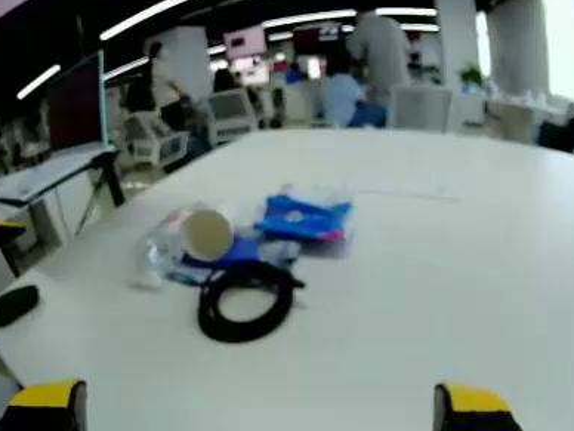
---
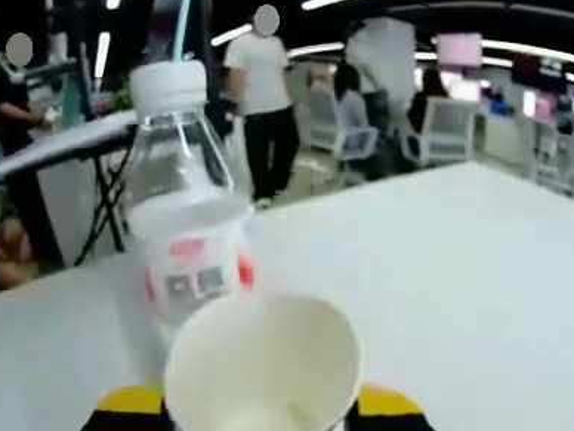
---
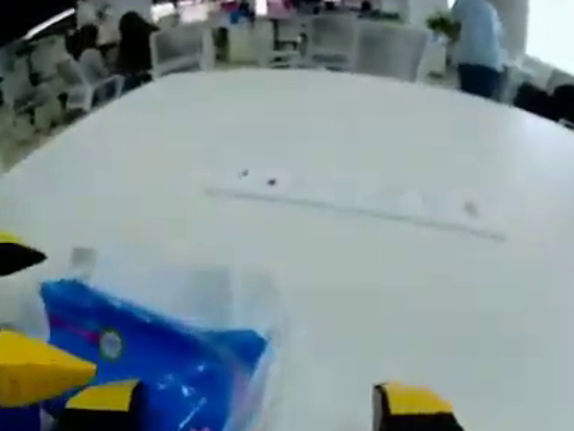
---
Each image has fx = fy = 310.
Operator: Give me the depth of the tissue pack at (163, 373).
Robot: Looks like 4.8 inches.
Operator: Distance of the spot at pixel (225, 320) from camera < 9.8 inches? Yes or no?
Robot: Yes.
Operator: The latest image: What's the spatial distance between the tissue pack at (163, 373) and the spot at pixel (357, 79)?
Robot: Around 28.9 inches.
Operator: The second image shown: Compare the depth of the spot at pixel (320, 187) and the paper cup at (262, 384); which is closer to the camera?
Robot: That would be the paper cup at (262, 384).
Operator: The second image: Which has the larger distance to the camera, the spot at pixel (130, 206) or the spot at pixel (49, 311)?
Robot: The spot at pixel (49, 311) sits farther back.
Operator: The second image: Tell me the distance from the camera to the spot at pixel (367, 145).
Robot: The depth is 100.3 inches.
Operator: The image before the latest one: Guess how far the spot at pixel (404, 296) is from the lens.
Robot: I'd estimate 10.0 inches.
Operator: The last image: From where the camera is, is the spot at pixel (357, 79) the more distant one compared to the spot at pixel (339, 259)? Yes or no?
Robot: Yes.
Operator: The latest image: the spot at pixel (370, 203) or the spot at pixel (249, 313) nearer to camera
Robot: The spot at pixel (249, 313) is closer to the camera.
